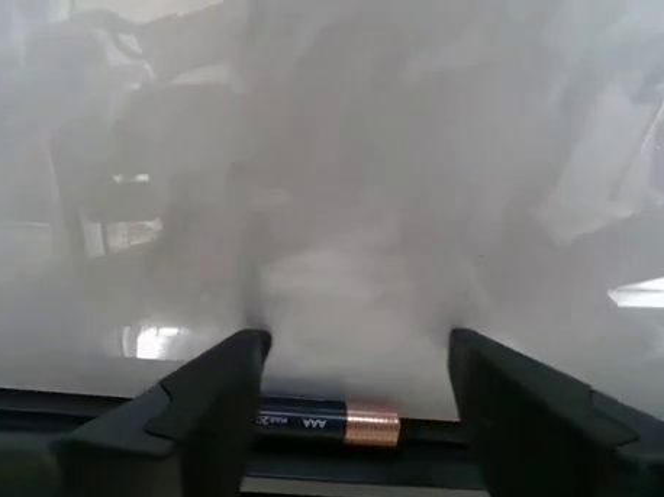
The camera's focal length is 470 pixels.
The distance between the lens and the battery located at <328, 422> is 4.5 inches.
Measured sideways from the fingers, the position of the battery located at <328, 422> is 0.1 inches to the left.
For pointing at the battery located at <328, 422>, the required shift in the wrist image is down.
